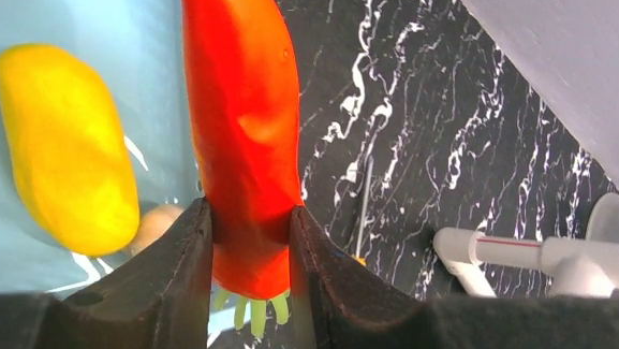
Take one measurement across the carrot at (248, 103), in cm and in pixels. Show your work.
Physical size ~ 2.6 cm
Edge pixels: (190, 110), (299, 98)
Apparent size = sqrt((299 - 190)**2 + (110 - 98)**2) = 110 px
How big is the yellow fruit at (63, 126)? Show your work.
Physical size ~ 11.5 cm
Edge pixels: (47, 45), (89, 254)
Apparent size = sqrt((89 - 47)**2 + (254 - 45)**2) = 213 px
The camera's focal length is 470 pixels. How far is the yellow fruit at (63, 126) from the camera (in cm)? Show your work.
Distance = focal length * physical size / apparent size = 470 * 11.5 / 213 = 25.4 cm
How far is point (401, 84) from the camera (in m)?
0.465
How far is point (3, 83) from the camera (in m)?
0.233
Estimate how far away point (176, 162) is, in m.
0.322
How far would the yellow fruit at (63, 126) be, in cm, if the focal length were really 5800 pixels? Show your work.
Distance = focal length * physical size / apparent size = 5800 * 11.5 / 213 = 313.1 cm
